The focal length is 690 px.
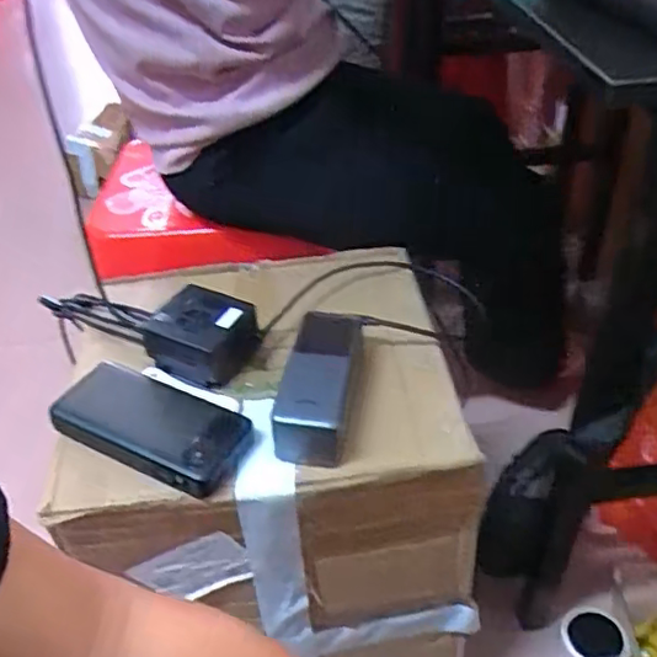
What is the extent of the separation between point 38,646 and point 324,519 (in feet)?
0.95

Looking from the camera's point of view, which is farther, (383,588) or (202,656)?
(383,588)

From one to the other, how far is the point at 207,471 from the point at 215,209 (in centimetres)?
43.4

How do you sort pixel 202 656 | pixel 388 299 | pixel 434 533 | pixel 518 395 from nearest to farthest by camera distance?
pixel 202 656, pixel 434 533, pixel 388 299, pixel 518 395

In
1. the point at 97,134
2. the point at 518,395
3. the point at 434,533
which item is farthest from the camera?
the point at 97,134

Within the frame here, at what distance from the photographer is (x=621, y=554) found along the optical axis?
0.97 metres

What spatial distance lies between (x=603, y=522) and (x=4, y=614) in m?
0.91

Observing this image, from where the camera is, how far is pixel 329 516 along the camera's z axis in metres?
0.55

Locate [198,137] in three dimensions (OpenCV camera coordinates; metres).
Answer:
(-0.144, -0.213, 0.764)

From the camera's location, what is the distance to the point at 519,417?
1196 mm

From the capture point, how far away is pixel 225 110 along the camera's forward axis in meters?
0.75

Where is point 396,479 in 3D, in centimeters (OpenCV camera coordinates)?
(5.3, 11.7, 53.3)

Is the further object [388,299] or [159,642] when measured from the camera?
[388,299]

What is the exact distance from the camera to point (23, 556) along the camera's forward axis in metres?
0.29

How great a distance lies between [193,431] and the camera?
21.47 inches

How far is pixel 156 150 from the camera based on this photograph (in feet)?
2.61

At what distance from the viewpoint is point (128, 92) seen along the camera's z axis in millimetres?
765

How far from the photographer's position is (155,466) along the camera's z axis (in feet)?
1.72

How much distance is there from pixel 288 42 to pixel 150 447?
0.47 m

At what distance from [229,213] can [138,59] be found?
20.4 centimetres

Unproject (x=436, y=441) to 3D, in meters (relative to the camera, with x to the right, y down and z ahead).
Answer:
(0.087, 0.091, 0.555)

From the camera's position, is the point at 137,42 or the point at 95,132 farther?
the point at 95,132

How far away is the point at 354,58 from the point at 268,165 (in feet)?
1.58
